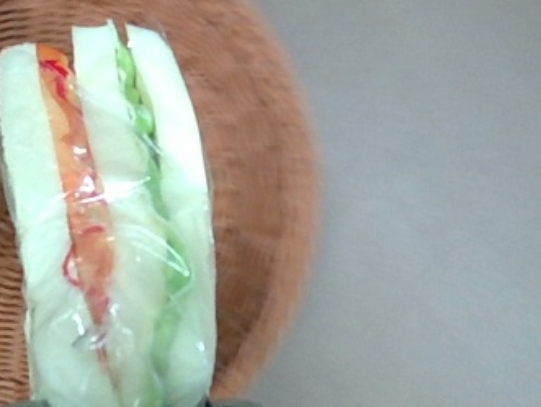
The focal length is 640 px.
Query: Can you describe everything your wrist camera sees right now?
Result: A plastic-wrapped sandwich on white bread, with orange-red and green fillings showing, fills much of the left side of the view. It lies in a round, brown woven basket that is partly cut off by the frame. To the right is a plain grey surface.
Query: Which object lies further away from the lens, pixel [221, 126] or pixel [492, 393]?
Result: pixel [492, 393]
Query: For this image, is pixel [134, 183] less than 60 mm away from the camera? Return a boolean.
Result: False
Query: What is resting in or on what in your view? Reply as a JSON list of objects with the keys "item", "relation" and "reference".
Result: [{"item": "wrapped sandwich", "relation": "in", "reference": "woven basket"}, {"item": "woven basket", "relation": "on", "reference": "grey surface"}]
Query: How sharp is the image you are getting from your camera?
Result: Somewhat blurry, especially toward the right.
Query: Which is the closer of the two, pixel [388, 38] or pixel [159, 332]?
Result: pixel [159, 332]
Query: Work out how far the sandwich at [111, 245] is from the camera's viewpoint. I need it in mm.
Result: 132
